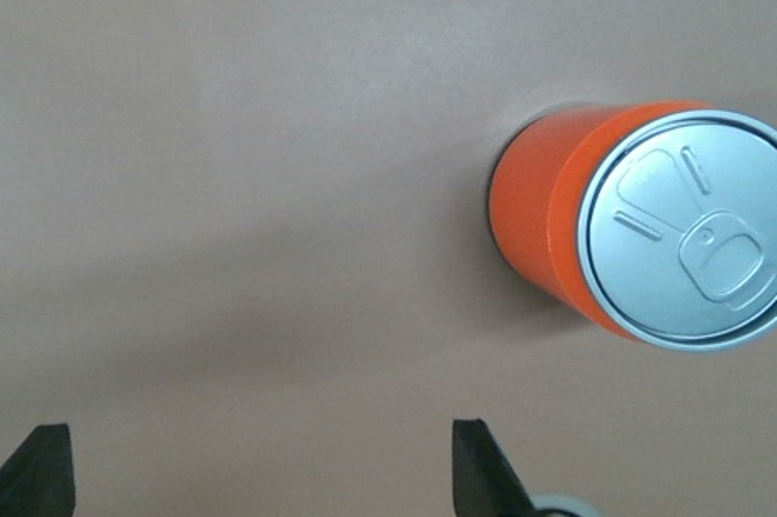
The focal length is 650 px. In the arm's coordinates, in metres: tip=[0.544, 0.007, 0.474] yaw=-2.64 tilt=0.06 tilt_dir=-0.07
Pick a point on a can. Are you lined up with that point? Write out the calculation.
Can: at (666, 217)
Going straight down, the gripper lands at: (315, 216)
Error right in the image ≈ 0.241 m
Error up in the image ≈ 0.018 m
Image right, in the arm's axes = (cos(yaw), sin(yaw)) = (cos(-2.64), sin(-2.64)) = (-0.877, -0.481)
Image up, in the arm's axes = (-sin(yaw), cos(yaw)) = (0.481, -0.877)
Move = error right × image right + error up × image up = 0.241 × (-0.877, -0.481) + 0.018 × (0.481, -0.877) = (-0.203, -0.132) m
Target = tip + move = (0.544, 0.007) + (-0.203, -0.132) = (0.341, -0.125) m
Length of the move = √((-0.203)² + (-0.132)²) = 0.242 m
Lined up (within 0.02 m)? 0.242 ≥ 0.02, so no
